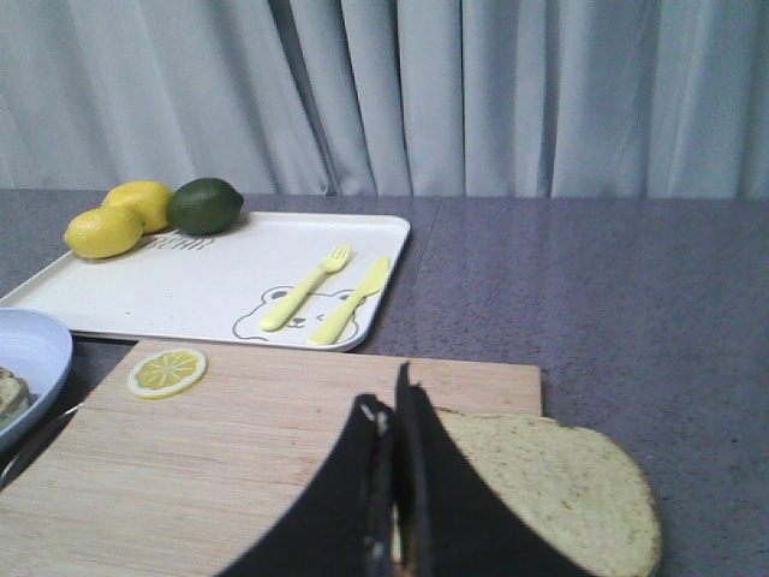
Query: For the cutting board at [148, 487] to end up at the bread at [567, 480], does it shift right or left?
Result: right
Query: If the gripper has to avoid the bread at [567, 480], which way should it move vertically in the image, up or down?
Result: up
